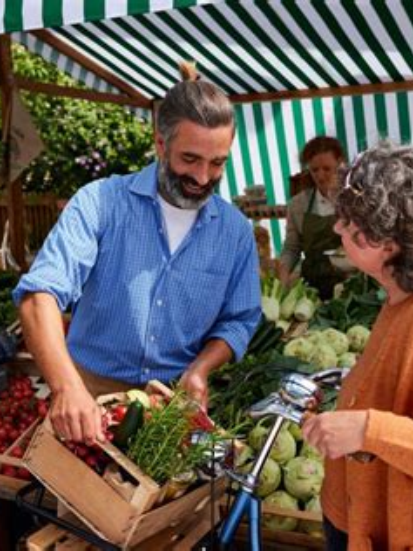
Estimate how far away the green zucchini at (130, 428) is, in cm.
179.5
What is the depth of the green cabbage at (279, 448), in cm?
289.3
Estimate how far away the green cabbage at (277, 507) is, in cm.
265.2
